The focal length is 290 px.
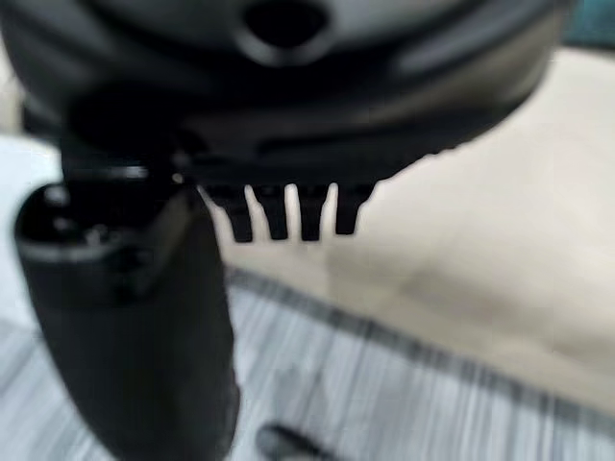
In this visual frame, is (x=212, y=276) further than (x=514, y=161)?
No

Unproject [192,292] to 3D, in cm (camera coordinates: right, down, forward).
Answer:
(-3.1, 1.3, 7.8)

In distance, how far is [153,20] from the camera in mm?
39

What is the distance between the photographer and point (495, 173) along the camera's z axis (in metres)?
0.238

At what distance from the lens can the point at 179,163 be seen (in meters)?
0.061

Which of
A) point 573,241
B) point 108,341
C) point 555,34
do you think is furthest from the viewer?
point 573,241

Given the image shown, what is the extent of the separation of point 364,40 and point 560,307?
0.280 m

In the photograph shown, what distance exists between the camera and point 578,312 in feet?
0.741

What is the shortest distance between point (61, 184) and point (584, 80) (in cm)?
40.9

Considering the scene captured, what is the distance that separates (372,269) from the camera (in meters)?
0.273

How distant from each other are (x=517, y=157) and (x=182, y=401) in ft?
0.948

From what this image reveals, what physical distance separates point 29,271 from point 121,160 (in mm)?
29

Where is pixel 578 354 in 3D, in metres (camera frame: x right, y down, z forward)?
(0.234, 0.097, 0.248)

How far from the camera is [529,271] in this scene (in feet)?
0.741

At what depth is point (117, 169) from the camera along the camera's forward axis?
6.2 cm

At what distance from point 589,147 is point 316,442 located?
1.879 ft

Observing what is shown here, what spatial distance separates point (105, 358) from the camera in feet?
0.231

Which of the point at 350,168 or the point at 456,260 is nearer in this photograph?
the point at 350,168

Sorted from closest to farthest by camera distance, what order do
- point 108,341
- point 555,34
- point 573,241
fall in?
point 555,34, point 108,341, point 573,241

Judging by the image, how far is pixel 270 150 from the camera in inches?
2.28

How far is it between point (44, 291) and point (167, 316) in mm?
25

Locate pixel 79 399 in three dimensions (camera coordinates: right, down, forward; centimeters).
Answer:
(-6.1, 4.2, 7.8)
